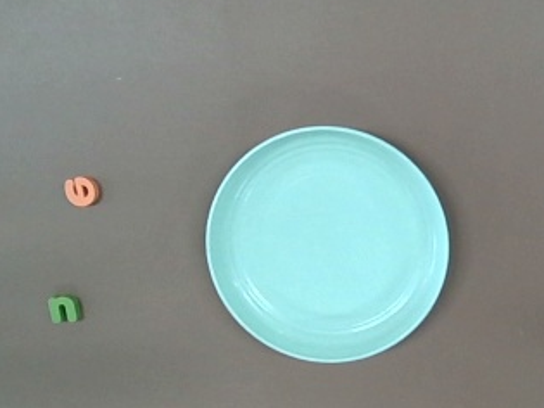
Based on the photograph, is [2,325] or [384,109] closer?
[384,109]

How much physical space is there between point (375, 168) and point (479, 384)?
0.211 m

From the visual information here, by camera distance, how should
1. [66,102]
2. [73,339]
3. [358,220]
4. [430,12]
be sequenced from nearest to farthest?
[430,12], [358,220], [66,102], [73,339]

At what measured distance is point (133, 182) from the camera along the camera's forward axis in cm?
59.4

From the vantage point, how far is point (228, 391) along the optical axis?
0.611 metres

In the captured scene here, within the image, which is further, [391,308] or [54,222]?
[54,222]

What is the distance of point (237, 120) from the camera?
0.565 meters

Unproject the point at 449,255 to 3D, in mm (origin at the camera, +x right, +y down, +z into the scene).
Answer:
(149, 43, 545)

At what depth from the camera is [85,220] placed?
2.000 feet

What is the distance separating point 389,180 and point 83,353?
0.319m

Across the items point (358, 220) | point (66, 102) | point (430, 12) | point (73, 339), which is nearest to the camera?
point (430, 12)

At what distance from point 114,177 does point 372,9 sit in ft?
0.843

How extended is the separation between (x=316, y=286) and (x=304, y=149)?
0.383ft

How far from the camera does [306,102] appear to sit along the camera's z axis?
0.550 metres

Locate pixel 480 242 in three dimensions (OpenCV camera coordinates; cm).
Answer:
(17.4, 3.2, 53.8)

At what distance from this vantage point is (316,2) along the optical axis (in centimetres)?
53.4

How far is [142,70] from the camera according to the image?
0.574 metres

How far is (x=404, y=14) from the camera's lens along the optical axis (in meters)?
0.521

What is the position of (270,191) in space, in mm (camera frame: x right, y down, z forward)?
(0, -10, 562)

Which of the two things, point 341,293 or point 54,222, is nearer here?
point 341,293

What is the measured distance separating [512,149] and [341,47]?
0.160 meters

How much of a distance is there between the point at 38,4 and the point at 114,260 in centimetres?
21.8

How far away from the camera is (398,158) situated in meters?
0.519
